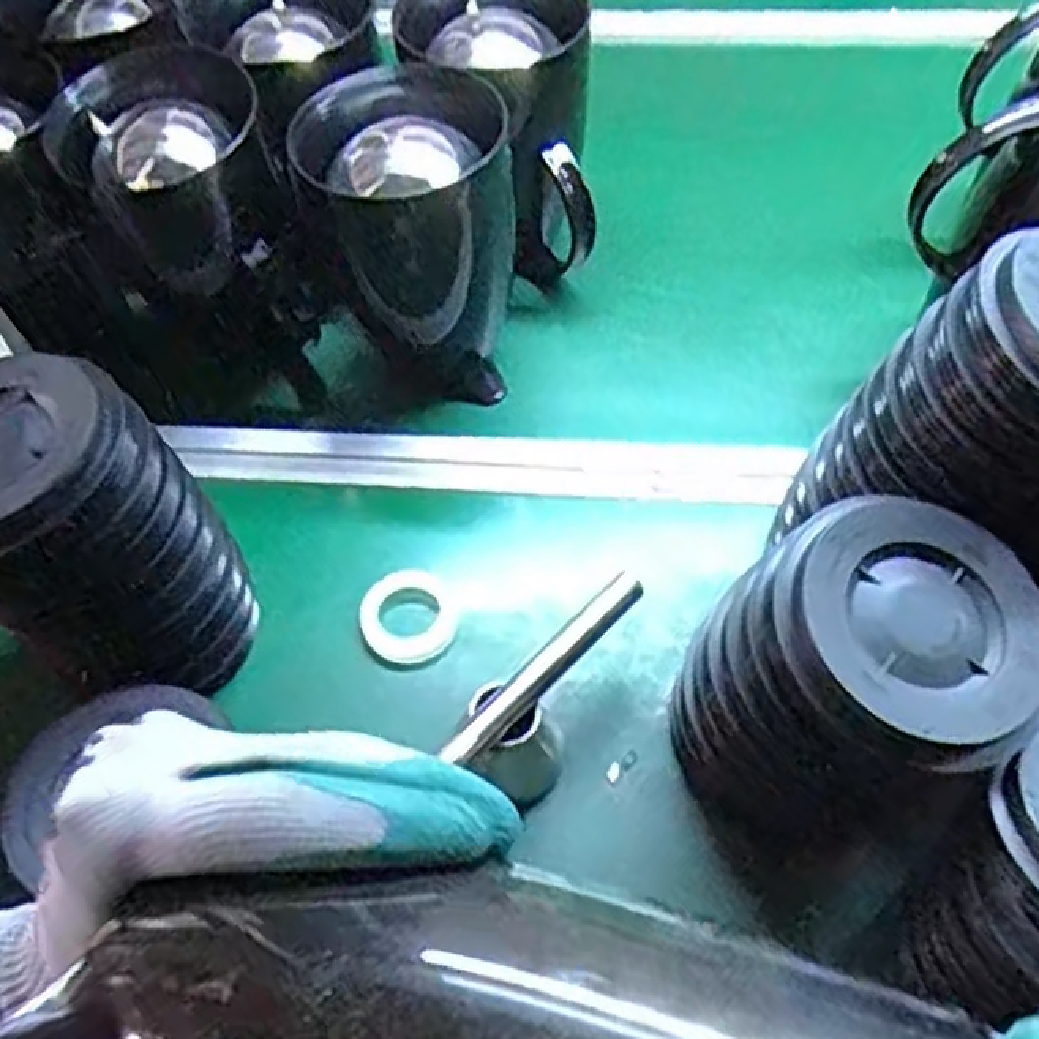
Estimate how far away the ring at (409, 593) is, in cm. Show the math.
Endpoints: (358, 619), (459, 619)
Real span ≈ 6.1 cm
Apparent span = 459 − 358 = 101 px
Focal length ≈ 1010 px
Depth = focal length × real span / apparent span = 1010 × 6.1 / 101 = 61.0 cm
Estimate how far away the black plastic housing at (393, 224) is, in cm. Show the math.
Endpoints: (426, 63), (428, 388)
Real span ≈ 21.8 cm
Apparent span = √((428 − 426)² + (388 − 63)²) = 325 px
Depth = focal length × real span / apparent span = 1010 × 21.8 / 325 = 67.7 cm
